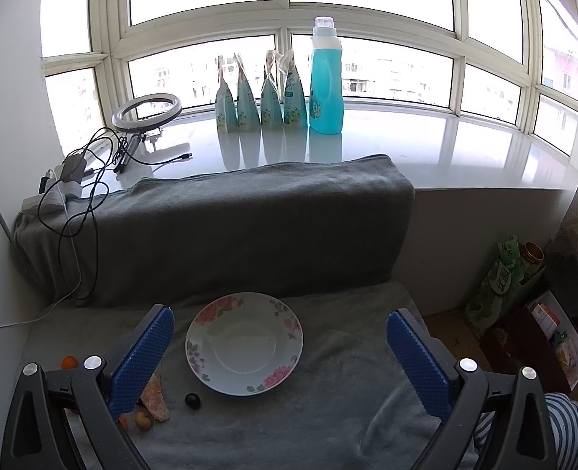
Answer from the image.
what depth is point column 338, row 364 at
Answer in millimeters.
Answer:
352 millimeters
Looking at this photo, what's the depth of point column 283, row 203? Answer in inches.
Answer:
14.6 inches
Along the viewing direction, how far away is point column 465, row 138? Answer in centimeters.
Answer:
68.9 centimeters
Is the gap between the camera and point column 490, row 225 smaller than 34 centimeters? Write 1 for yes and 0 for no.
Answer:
0
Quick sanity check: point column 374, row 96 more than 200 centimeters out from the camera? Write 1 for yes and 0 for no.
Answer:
0
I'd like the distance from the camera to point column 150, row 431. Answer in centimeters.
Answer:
25.1 centimeters
